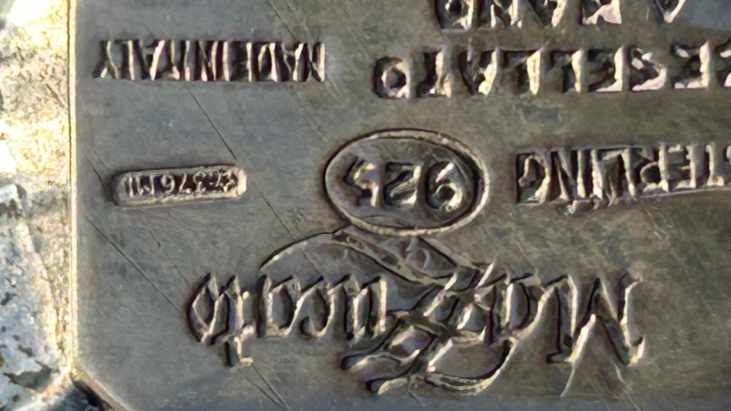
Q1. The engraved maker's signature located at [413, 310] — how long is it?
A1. 0.5 in

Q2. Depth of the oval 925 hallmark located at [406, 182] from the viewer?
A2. 1.3 in

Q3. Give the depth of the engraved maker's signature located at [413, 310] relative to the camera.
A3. 1.3 in

